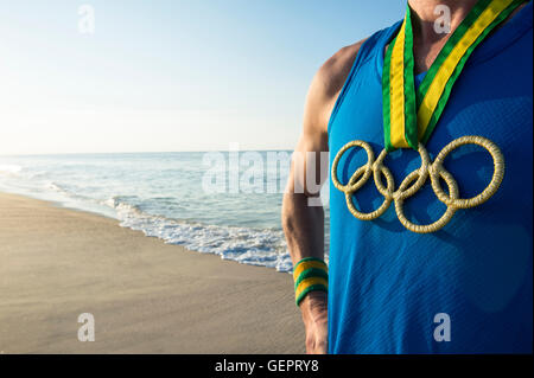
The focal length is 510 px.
[request] Teleop here, how wide is the green and yellow wristband at (310, 277) so I can set the jaws, in millimetres? Answer in JSON.
[reply] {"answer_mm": 81}
[request] I'm curious how long the gold interlocking rings at (417, 181) is. (Unit: millimetres) Answer in JSON.
[reply] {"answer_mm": 260}
[request] Give me the range from the camera to the gold interlocking rings at (417, 181). (Unit: millimetres) Answer in JSON.
[reply] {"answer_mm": 773}
[request] How far into the scene is the green and yellow wristband at (310, 277), counting from the camera, in millimetres? Answer in JSON.
[reply] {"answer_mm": 1023}
